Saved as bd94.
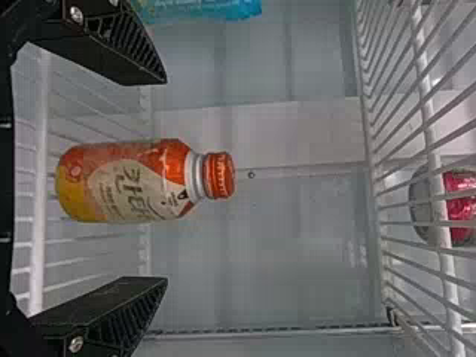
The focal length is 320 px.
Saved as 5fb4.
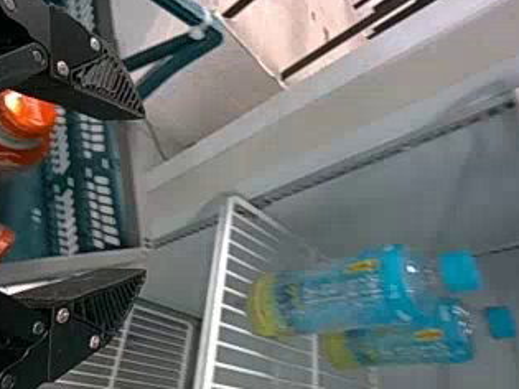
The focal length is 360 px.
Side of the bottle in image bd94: left.
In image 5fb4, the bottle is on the right.
